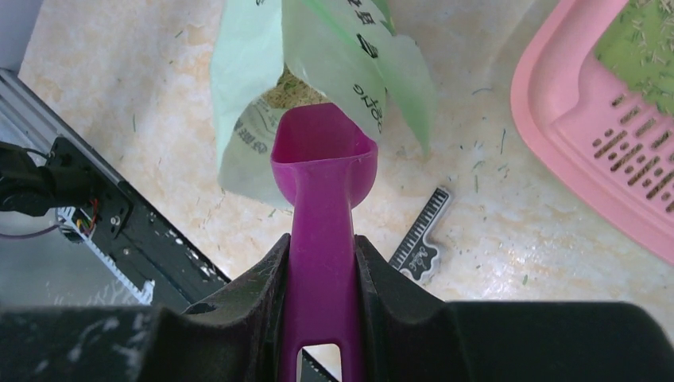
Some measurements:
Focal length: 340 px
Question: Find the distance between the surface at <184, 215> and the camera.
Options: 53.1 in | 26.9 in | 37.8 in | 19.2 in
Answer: 19.2 in

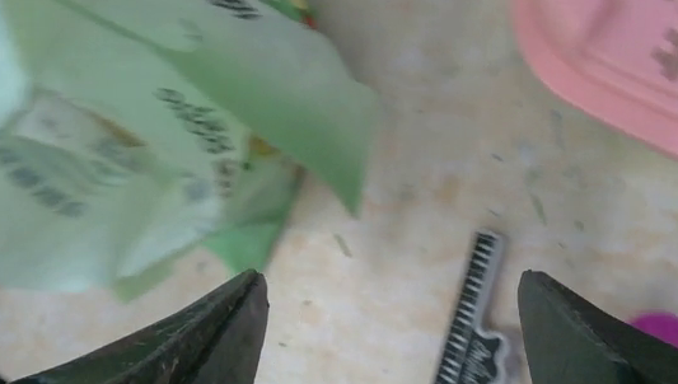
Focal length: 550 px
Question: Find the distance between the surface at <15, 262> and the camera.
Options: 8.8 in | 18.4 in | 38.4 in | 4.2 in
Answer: 8.8 in

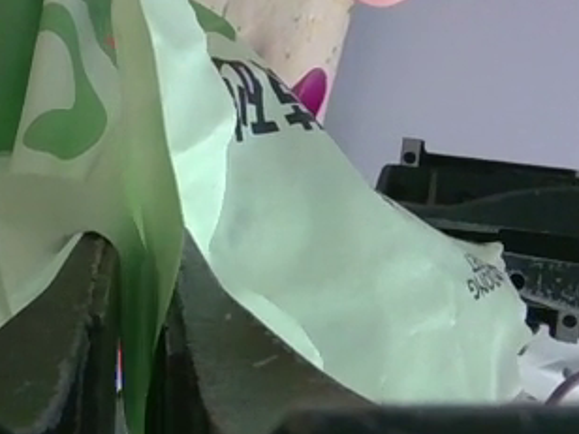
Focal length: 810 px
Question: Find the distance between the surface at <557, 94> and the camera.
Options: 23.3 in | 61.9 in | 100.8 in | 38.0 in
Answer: 38.0 in

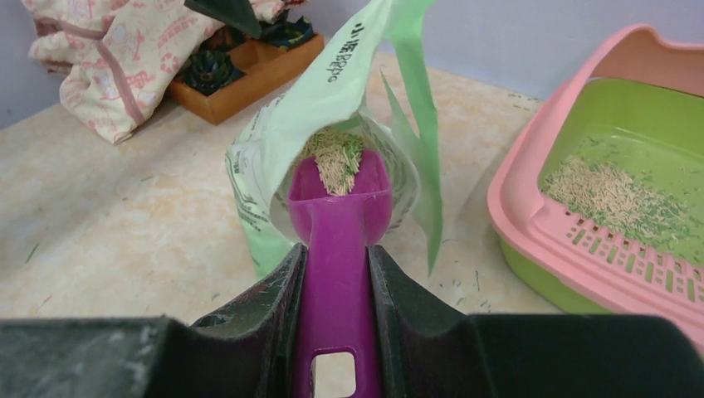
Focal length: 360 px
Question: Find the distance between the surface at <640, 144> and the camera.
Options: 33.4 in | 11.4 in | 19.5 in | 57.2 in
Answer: 19.5 in

